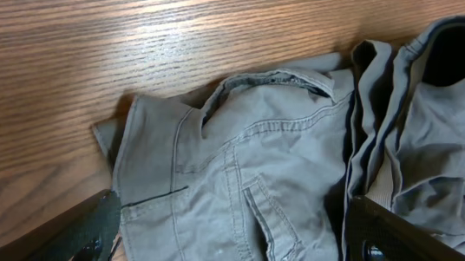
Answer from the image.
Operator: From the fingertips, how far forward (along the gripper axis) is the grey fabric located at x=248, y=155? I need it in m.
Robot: 0.12m.
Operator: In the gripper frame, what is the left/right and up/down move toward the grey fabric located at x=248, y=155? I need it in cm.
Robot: Right 1cm and down 6cm.
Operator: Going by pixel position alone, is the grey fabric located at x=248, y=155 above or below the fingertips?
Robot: Above.
